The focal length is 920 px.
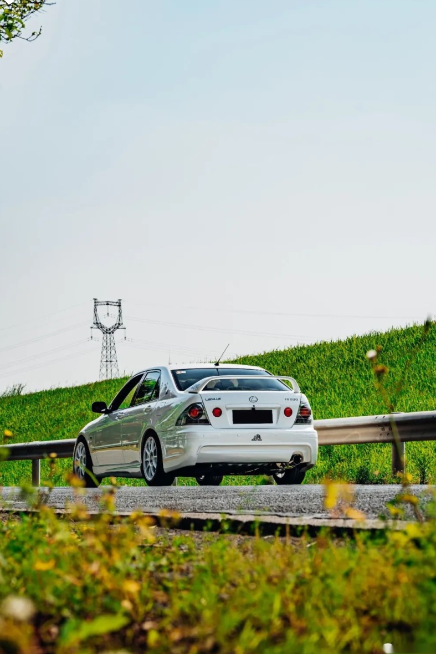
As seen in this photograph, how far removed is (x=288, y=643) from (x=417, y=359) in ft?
78.6

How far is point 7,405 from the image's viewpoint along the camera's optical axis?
137ft

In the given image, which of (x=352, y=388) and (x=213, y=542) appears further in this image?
(x=352, y=388)

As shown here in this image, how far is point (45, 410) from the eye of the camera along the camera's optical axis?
37648 millimetres

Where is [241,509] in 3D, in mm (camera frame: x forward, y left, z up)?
(6742, -171, -1339)

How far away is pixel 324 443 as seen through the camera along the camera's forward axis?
1304 centimetres

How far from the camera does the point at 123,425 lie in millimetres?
13026

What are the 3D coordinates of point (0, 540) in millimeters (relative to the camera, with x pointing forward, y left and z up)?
(5083, 1204, -1181)

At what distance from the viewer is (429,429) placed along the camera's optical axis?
11216 millimetres

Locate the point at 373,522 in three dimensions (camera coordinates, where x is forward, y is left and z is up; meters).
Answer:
(5.06, -0.86, -1.08)

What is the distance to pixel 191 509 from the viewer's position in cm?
732

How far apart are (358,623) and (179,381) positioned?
8930mm

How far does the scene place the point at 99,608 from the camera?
3.59 meters

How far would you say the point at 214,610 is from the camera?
11.1ft

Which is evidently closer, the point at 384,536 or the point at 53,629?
the point at 53,629

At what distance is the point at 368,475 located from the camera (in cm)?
1236

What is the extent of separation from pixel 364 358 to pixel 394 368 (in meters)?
4.35

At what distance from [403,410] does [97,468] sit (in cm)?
746

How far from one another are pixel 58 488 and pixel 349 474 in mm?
4209

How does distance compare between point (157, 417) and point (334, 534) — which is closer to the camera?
point (334, 534)

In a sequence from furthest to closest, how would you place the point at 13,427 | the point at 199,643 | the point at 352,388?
1. the point at 13,427
2. the point at 352,388
3. the point at 199,643

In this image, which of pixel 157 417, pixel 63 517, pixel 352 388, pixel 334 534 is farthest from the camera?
pixel 352 388

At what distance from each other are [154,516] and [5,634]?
4.00 meters
